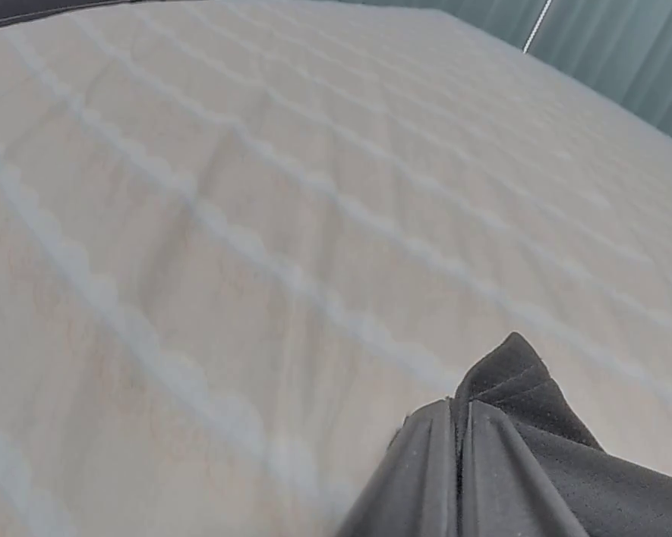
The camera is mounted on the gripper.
Q1. Camera-to-point column 300, row 348 range? Give it in cm.
A1. 18.7 cm

Q2. distance camera point column 299, row 347
Give it in cm.
A2. 18.7 cm

Q3. Out of point column 646, row 320 and point column 184, row 484, which one is the farther away?
A3. point column 646, row 320

Q4. Nearer to camera: point column 249, row 293, or point column 341, row 178?
A4. point column 249, row 293

